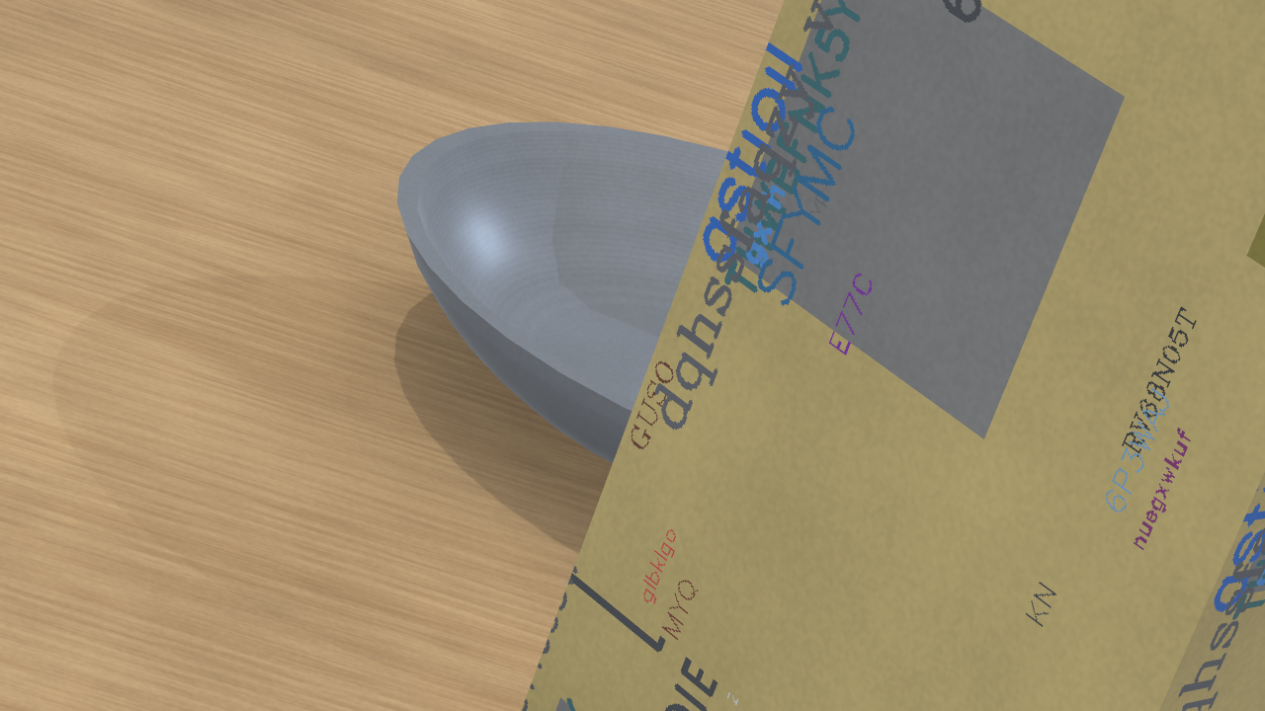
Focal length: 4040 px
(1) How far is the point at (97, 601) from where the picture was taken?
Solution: 18.9 in.
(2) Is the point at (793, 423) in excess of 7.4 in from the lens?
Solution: Yep.
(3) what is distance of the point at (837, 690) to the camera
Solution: 16.0 in.
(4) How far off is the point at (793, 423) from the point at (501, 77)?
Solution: 11.3 in.
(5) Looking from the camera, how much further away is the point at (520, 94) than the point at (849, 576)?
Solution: 11.0 in.
